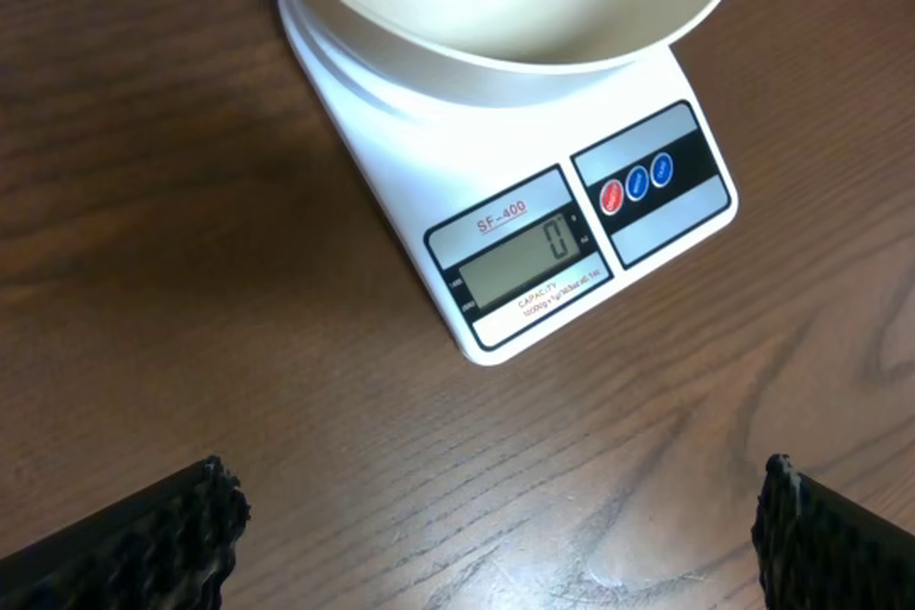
> how much distance between gripper fingers and the small white digital scale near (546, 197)
Measure in inches. Leave out the unit.
6.3
> How far ahead of the fingertips is the display, measured along the gripper's pointing direction (inches)? Leave out the unit.
5.8
> how much to nudge the hand left or right for the display
Measure in inches. Leave out the unit. Use signs: + is right.
0.5
